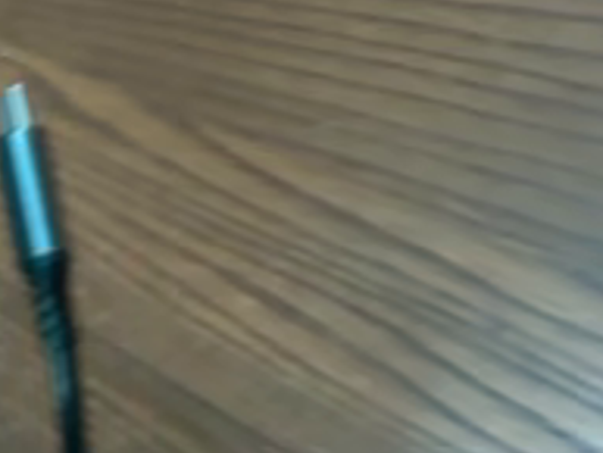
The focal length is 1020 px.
Along the camera's viewing axis, the spot at pixel [351, 98] is 29.8 centimeters out.
The camera depth at the spot at pixel [379, 373] is 26.7 centimeters.
Between the spot at pixel [129, 170] and the spot at pixel [551, 182], the more distant from the lens is the spot at pixel [129, 170].
The range from the camera to the spot at pixel [51, 379] is 30.4 centimeters.
